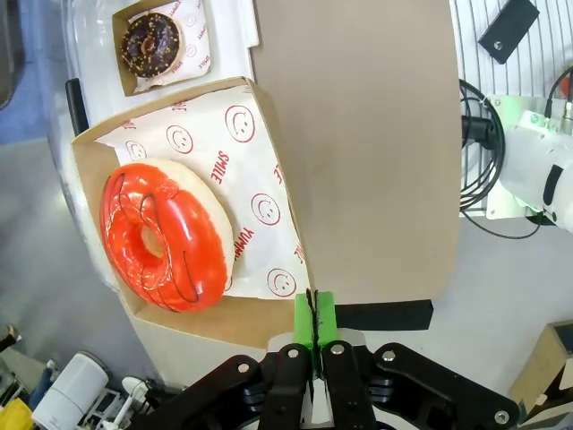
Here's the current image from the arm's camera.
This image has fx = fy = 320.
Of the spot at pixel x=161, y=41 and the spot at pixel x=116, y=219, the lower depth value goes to the spot at pixel x=116, y=219.
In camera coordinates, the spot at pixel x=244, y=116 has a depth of 14cm.
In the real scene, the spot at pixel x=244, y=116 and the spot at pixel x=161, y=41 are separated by 32cm, point to point.
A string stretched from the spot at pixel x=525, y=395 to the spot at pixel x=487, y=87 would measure 212cm.
